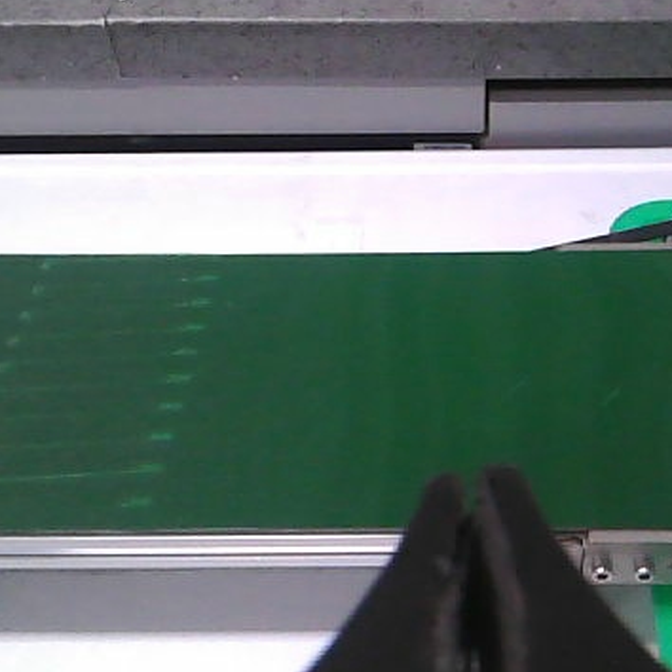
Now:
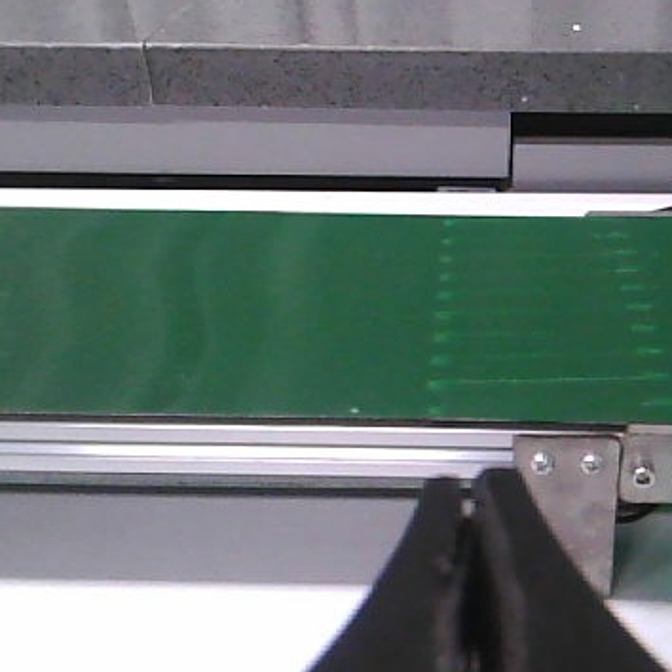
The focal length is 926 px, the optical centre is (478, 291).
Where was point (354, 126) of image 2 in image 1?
[327, 89]
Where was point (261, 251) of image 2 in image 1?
[248, 307]
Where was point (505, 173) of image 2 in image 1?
[482, 129]
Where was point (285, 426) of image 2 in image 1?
[286, 534]
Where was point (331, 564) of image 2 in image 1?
[334, 607]
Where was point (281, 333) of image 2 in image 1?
[275, 419]
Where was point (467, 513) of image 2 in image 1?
on the gripper
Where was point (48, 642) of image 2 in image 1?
out of view
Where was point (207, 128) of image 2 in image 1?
[178, 92]
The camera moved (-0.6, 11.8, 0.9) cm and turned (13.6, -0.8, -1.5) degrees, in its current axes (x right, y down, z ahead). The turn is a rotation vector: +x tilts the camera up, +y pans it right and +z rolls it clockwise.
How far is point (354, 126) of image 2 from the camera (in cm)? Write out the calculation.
Match in image 1: (327, 89)
Lens distortion: small
Without the rotation = (327, 89) rotated by (-13.6, 0.8, 1.5) degrees = (346, 308)
Parallax in y = 308 - 126 = 182 px
Pixels from centre = 308 - 291 = 17 px
Depth = (focal length * move down - pixels from centre * move ahead) / parallax = (926 * 11.8 - 17 * 0.9) / 182 = (10926.8 - 15.3) / 182 = 10911.5 / 182 = 60.0 cm
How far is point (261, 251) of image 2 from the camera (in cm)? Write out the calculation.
Match in image 1: (248, 307)
Lens distortion: small
Without the rotation = (248, 307) rotated by (-13.6, 0.8, 1.5) degrees = (251, 525)
Parallax in y = 525 - 251 = 274 px
Pixels from centre = 525 - 291 = 234 px
Depth = (focal length * move down - pixels from centre * move ahead) / parallax = (926 * 11.8 - 234 * 0.9) / 274 = (10926.8 - 210.6) / 274 = 10716.2 / 274 = 39.1 cm
